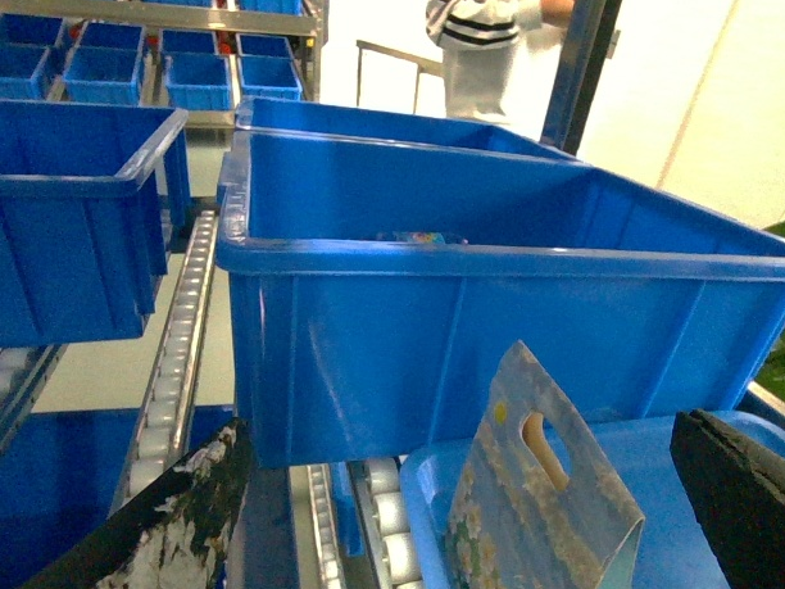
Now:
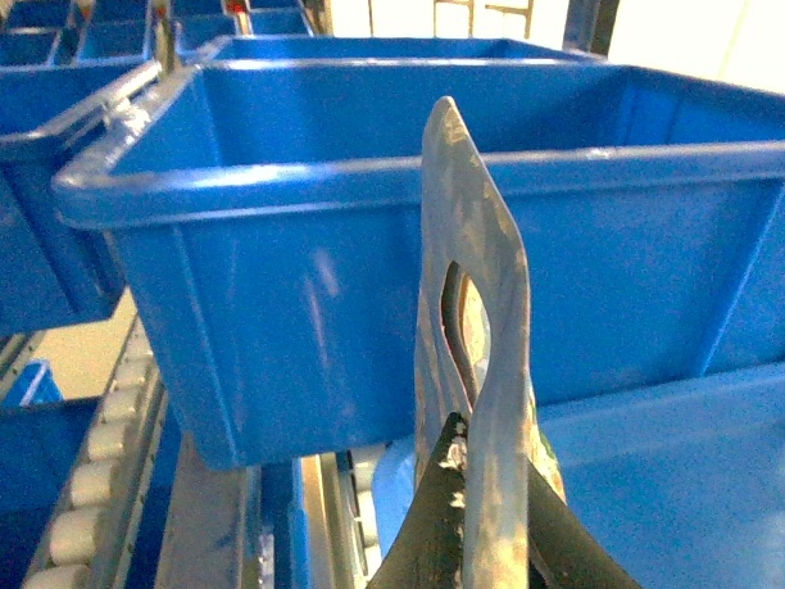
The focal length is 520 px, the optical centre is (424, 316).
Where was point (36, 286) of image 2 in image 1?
[85, 303]
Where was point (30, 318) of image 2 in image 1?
[70, 330]
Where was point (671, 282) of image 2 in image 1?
[623, 346]
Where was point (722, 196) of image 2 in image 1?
[662, 288]
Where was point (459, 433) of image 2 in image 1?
on the gripper
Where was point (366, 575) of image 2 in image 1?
[383, 557]
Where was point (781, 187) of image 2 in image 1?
[701, 286]
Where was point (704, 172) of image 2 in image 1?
[650, 271]
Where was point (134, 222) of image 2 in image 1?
[269, 273]
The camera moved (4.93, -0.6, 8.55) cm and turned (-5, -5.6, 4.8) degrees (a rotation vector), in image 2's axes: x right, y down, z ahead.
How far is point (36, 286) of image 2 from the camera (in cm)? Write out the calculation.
Match in image 1: (85, 303)
Lens distortion: small
Without the rotation = (85, 303) rotated by (5, 5.6, -4.8) degrees = (150, 284)
Parallax in x = 150 − 36 = 114 px
Pixels from centre = 150 − 424 = -274 px
Depth = (focal length × move right − pixels from centre × move ahead) ÷ parallax = (520 × 4.93 − (-274) × 8.55) ÷ 114 = (2563.6 − (-2342.7)) ÷ 114 = 4906.3 ÷ 114 = 43.0 cm
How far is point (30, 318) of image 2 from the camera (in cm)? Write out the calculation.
Match in image 1: (70, 330)
Lens distortion: small
Without the rotation = (70, 330) rotated by (5, 5.6, -4.8) degrees = (141, 311)
Parallax in x = 141 − 30 = 111 px
Pixels from centre = 141 − 424 = -283 px
Depth = (focal length × move right − pixels from centre × move ahead) ÷ parallax = (520 × 4.93 − (-283) × 8.55) ÷ 111 = (2563.6 − (-2419.65)) ÷ 111 = 4983.25 ÷ 111 = 44.9 cm
